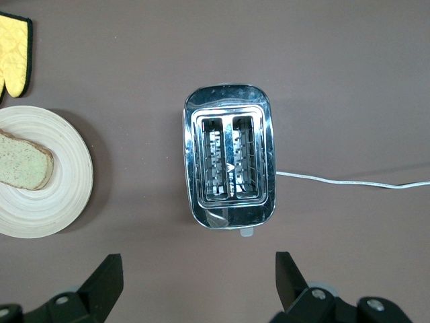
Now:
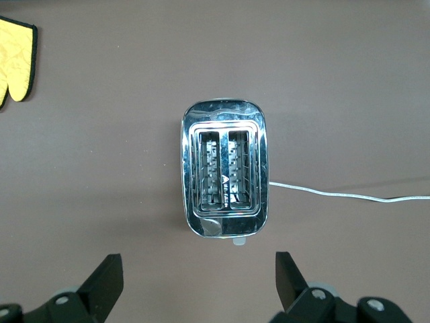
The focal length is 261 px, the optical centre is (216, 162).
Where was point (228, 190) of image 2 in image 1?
[233, 179]
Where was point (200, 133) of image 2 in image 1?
[203, 121]
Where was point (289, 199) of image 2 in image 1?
[296, 189]
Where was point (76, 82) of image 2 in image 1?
[74, 75]
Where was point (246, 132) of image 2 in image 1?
[251, 118]
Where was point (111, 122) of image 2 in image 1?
[111, 116]
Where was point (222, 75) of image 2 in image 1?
[223, 62]
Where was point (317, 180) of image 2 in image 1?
[325, 167]
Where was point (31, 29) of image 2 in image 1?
[25, 23]
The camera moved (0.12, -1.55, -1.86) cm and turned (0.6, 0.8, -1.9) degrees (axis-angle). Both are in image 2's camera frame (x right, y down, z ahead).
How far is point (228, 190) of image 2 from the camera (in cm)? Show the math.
Match in image 1: (233, 179)
Lens distortion: small
With the camera's turn undone = (233, 179) rotated by (-0.6, -0.8, 1.9) degrees = (229, 182)
Disparity in y = 182 - 190 = -8 px, too small to triangulate
Depth ≈ 46.4 cm
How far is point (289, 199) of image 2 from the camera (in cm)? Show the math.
Match in image 1: (296, 189)
Lens distortion: small
With the camera's turn undone = (296, 189) rotated by (-0.6, -0.8, 1.9) degrees = (291, 194)
Disparity in y = 194 - 199 = -5 px, too small to triangulate
Depth ≈ 64.5 cm
